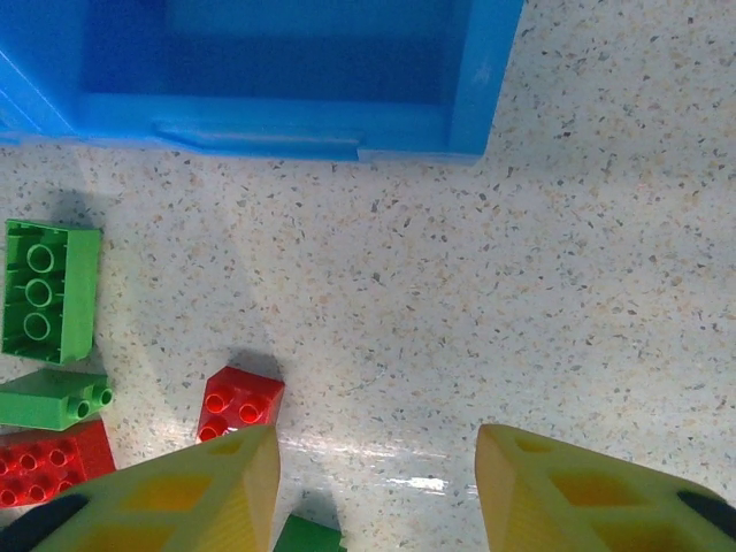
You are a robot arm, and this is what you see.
Scanning the camera image from right to left, does the red lego at <41, 462> show up earlier than the gripper? no
Always grabbing the leftmost remaining item in view, which of the red lego at <41, 462> or the green brick at <303, 535> gets picked second? the green brick
If this photo were flipped vertically, which side would the red studded plastic brick at <242, 399> be on, left or right? left
Which vertical edge of the picture, right or left, is furthest from the red studded plastic brick at <242, 399>? right
If the green lego at <50, 259> rolls and bumps the green brick at <303, 535>, does the green brick at <303, 535> get pushed right or left as the camera sees it? right
If the gripper ignored the item closer to the image's top edge, which of the green brick at <303, 535> or the red studded plastic brick at <242, 399> would it pick? the green brick
